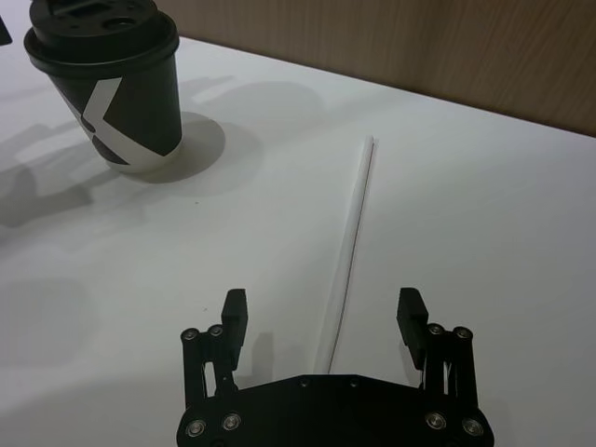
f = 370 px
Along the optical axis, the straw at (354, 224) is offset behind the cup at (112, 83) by 4.5 cm.
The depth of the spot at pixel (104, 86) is 21.7 cm.
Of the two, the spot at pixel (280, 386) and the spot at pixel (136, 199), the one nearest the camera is the spot at pixel (280, 386).
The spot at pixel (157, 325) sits 20.5 cm from the camera.
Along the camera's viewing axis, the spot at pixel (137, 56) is 21.4 cm out.
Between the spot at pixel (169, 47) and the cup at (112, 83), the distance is 4.2 cm.
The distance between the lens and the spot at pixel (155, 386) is 18.4 cm.
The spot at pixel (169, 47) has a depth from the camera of 22.9 cm.
